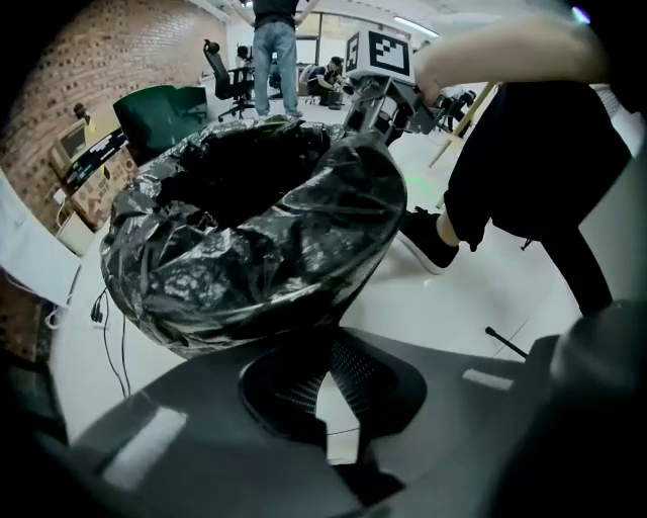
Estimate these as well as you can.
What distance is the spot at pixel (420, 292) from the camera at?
Around 37.7 centimetres
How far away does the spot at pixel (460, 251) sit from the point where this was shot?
Around 47.1 centimetres
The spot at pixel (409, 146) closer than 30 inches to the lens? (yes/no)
No
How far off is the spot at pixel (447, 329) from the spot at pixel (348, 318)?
Around 28.2 centimetres
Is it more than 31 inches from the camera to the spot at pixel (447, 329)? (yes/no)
No
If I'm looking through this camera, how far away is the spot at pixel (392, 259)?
Around 42.8 centimetres
